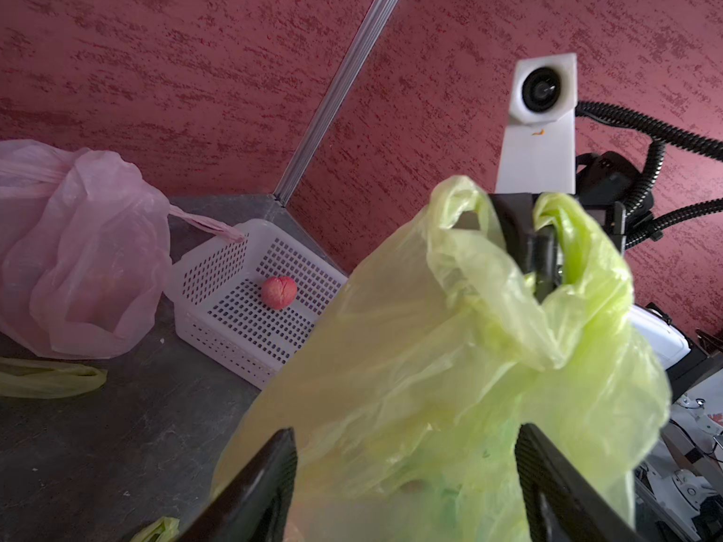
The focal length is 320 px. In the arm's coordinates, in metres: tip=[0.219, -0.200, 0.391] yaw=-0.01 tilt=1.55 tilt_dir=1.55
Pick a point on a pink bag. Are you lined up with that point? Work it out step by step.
Pink bag: pixel (66, 256)
Going straight down, the gripper lands: below the image
Error right in the image ≈ -0.240 m
Error up in the image ≈ 0.225 m
Image right, in the arm's axes = (cos(yaw), sin(yaw)) = (cos(-0.01), sin(-0.01)) = (1.000, -0.010)
Image up, in the arm's axes = (-sin(yaw), cos(yaw)) = (0.010, 1.000)
Move = error right × image right + error up × image up = -0.240 × (1.000, -0.010) + 0.225 × (0.010, 1.000) = (-0.238, 0.227) m
Goal = tip + move = (0.219, -0.200) + (-0.238, 0.227) = (-0.019, 0.027) m
Distance to move = √((-0.238)² + 0.227²) = 0.329 m
Lined up (within 0.02 m)? 0.329 ≥ 0.02, so no
